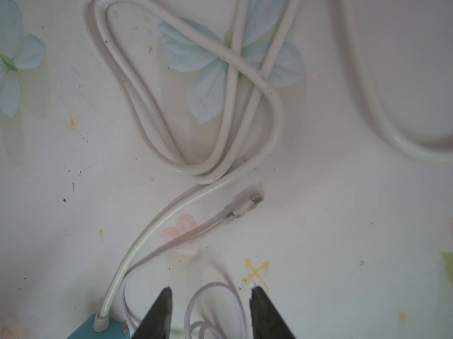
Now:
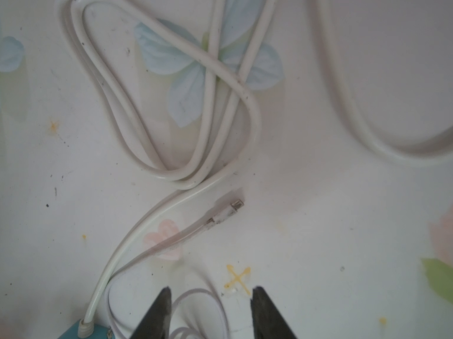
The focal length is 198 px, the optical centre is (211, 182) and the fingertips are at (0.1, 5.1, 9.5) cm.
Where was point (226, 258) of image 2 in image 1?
[245, 252]
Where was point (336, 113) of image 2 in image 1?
[358, 110]
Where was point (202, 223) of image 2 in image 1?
[221, 217]
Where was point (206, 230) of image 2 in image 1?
[226, 224]
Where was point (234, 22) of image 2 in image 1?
[256, 21]
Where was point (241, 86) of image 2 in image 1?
[264, 82]
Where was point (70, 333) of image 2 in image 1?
[85, 327]
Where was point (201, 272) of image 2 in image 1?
[219, 266]
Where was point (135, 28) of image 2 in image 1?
[158, 27]
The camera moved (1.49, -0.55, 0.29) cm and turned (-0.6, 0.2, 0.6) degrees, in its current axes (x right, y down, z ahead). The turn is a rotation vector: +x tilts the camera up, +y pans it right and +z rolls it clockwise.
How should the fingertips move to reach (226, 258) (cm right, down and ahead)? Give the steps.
In image 1: (245, 252)
Lens distortion: small
Corrected for the turn = (245, 252) rotated by (0.6, -0.2, -0.6) degrees = (245, 249)
Parallax in x = 245 - 226 = 19 px
Pixels from centre = 245 - 211 = 34 px
Depth = (focal length × move right - pixels from centre × move ahead) / parallax = (198 × 1.49 - 34 × 0.29) / 19 = (295.02 - 9.86) / 19 = 285.16 / 19 = 15.0 cm
Right of the camera ≈ 1.1 cm
Down from the camera ≈ 5.3 cm
Offset = (right, down, depth) - fingertips = (1.1, 5.3, 15.0) - (0.1, 5.1, 9.5) = (1.0, 0.2, 5.5) cm
Between the fingers? no
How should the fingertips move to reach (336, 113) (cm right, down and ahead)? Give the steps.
In image 1: (358, 110)
Lens distortion: small
Corrected for the turn = (358, 110) rotated by (0.6, -0.2, -0.6) degrees = (357, 106)
Parallax in x = 357 - 336 = 21 px
Pixels from centre = 357 - 211 = 146 px
Depth = (focal length × move right - pixels from centre × move ahead) / parallax = (198 × 1.49 - 146 × 0.29) / 21 = (295.02 - 42.34) / 21 = 252.68 / 21 = 12.0 cm
Right of the camera ≈ 7.5 cm
Down from the camera ≈ -3.9 cm
Offset = (right, down, depth) - fingertips = (7.5, -3.9, 12.0) - (0.1, 5.1, 9.5) = (7.4, -9.0, 2.5) cm
Between the fingers? no
